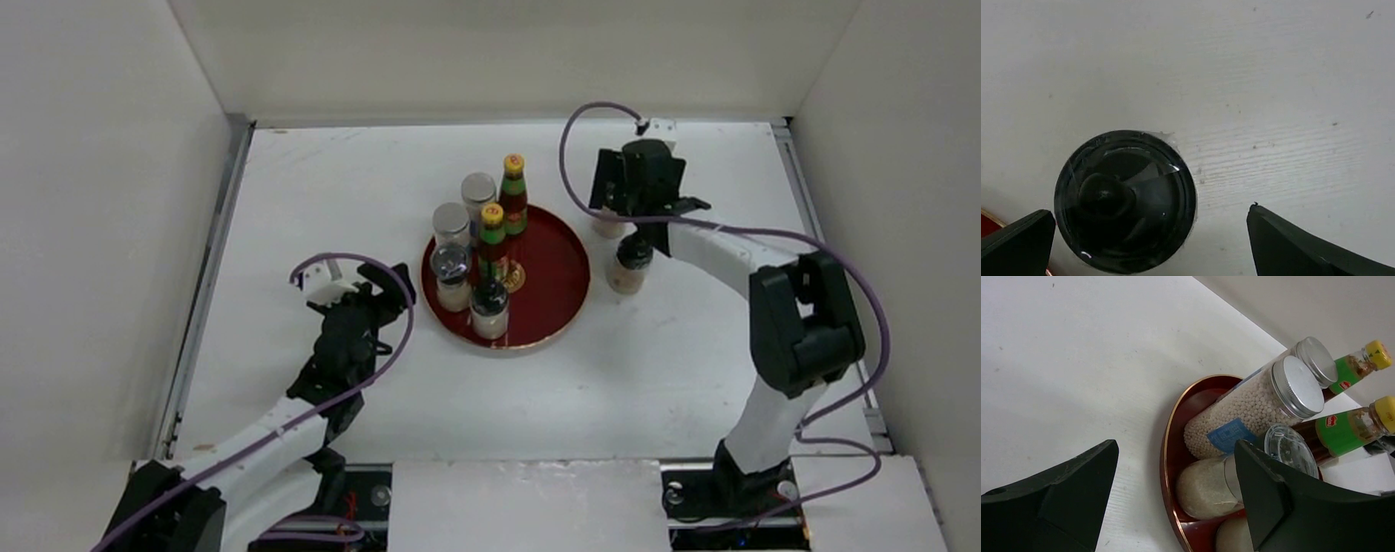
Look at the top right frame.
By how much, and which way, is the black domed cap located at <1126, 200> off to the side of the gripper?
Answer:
Left: 0.7 cm.
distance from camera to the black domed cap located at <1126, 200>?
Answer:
11.2 cm.
